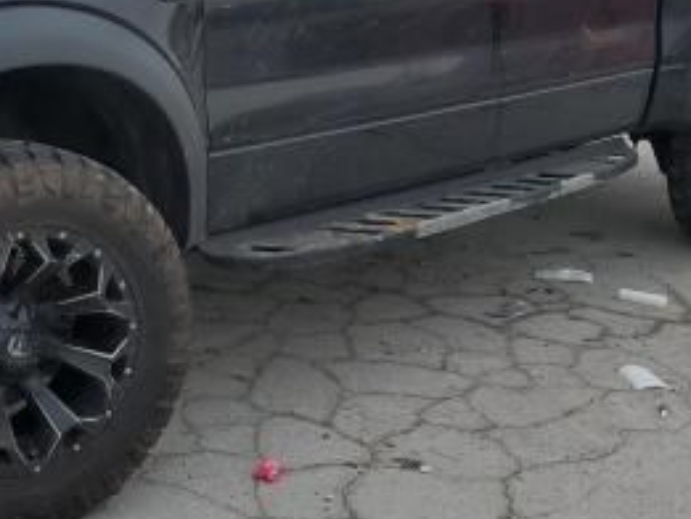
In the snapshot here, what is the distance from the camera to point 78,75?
10.6 ft

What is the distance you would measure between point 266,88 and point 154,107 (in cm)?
42

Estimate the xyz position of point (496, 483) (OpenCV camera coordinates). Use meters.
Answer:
(0.37, 0.56, 3.68)

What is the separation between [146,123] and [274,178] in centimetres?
50

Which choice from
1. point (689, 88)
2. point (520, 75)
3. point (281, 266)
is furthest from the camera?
point (689, 88)

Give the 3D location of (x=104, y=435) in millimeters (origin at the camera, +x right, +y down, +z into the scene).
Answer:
(-554, 407, 3204)

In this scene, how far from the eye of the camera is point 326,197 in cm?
402

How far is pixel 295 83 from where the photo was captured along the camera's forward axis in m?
3.75

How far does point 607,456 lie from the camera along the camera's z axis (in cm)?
389

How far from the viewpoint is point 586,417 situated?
13.6ft

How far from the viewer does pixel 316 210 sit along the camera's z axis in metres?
4.02

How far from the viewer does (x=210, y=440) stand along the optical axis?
3805mm

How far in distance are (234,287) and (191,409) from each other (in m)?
1.15

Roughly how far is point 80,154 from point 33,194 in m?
0.47

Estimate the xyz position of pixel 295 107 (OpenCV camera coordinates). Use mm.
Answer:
(-135, -413, 3777)

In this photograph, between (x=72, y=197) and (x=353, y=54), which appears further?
(x=353, y=54)

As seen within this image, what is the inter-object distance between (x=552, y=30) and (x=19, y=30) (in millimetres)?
2120

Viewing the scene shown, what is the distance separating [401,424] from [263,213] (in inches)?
28.0

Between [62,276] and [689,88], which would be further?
[689,88]

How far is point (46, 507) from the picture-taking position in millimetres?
3135

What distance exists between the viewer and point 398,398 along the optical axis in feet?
13.7

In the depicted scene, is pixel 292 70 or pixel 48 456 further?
pixel 292 70

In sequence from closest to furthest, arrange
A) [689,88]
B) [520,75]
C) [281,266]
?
[281,266], [520,75], [689,88]
